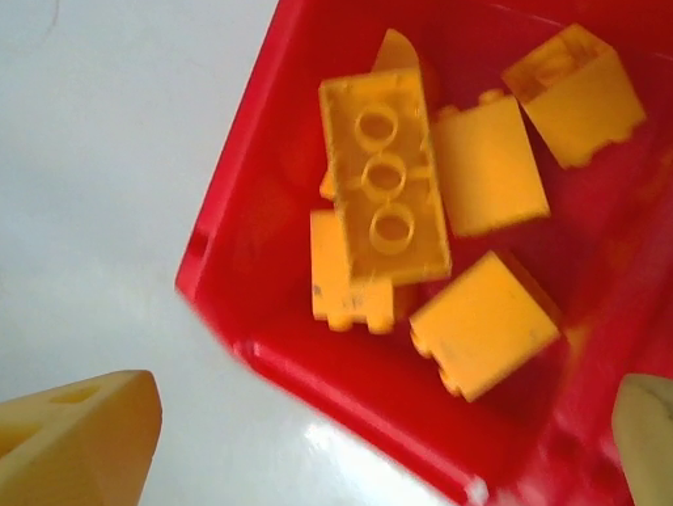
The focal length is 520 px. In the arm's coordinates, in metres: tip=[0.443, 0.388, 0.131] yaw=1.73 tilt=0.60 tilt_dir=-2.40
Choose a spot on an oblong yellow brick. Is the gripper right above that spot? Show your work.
Oblong yellow brick: at (372, 180)
Where the gripper would land: (472, 323)
Error right in the picture ~ -0.027 m
Error up in the picture ~ 0.045 m
Picture right, in the arm's axes = (cos(yaw), sin(yaw)) = (cos(1.73), sin(1.73)) = (-0.159, 0.987)
Picture up, in the arm's axes = (-sin(yaw), cos(yaw)) = (-0.987, -0.159)
Move = error right * picture right + error up * picture up = -0.027 * (-0.159, 0.987) + 0.045 * (-0.987, -0.159) = (-0.040, -0.034) m
Goal = tip + move = (0.443, 0.388) + (-0.040, -0.034) = (0.403, 0.354) m
Distance to move = sqrt((-0.040)**2 + (-0.034)**2) = 0.052 m
Lined up (within 0.02 m)? 0.052 >= 0.02, so no
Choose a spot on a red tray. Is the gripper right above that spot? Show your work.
Red tray: at (253, 122)
Where the gripper would land: (472, 323)
Error right in the picture ~ -0.054 m
Error up in the picture ~ 0.060 m
Picture right, in the arm's axes = (cos(yaw), sin(yaw)) = (cos(1.73), sin(1.73)) = (-0.159, 0.987)
Picture up, in the arm's axes = (-sin(yaw), cos(yaw)) = (-0.987, -0.159)
Move = error right * picture right + error up * picture up = -0.054 * (-0.159, 0.987) + 0.060 * (-0.987, -0.159) = (-0.051, -0.063) m
Goal = tip + move = (0.443, 0.388) + (-0.051, -0.063) = (0.392, 0.325) m
Distance to move = sqrt((-0.051)**2 + (-0.063)**2) = 0.081 m
Lined up (within 0.02 m)? 0.081 >= 0.02, so no
